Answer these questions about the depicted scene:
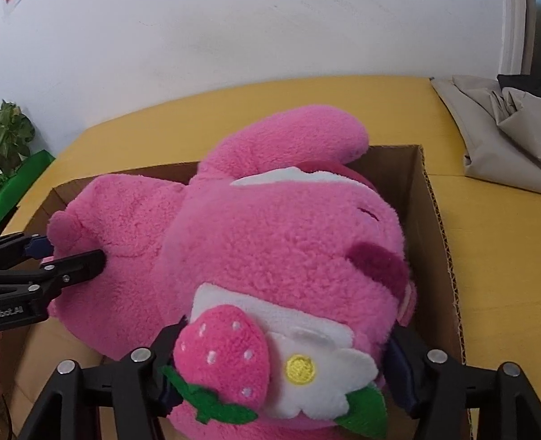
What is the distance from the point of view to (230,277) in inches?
3.90

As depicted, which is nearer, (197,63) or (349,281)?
(349,281)

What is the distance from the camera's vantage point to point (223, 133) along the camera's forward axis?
18.61 inches

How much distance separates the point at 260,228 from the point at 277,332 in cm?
4.6

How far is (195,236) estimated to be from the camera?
12.3 centimetres

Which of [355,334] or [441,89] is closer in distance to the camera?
[355,334]

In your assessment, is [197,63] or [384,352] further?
[197,63]

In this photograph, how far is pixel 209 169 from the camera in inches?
7.45

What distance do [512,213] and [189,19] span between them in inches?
29.85

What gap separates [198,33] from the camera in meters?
0.567

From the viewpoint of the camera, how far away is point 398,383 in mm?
68

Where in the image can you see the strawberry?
(222, 355)

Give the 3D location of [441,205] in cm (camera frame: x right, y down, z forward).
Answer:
(18.6, -1.7, 26.0)

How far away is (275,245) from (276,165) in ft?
0.281

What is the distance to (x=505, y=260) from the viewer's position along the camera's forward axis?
19.3 cm

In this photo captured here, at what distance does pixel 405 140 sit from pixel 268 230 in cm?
33.8

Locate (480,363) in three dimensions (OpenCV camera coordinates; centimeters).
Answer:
(15.8, 10.9, 14.3)

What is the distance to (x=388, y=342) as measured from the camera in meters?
0.081
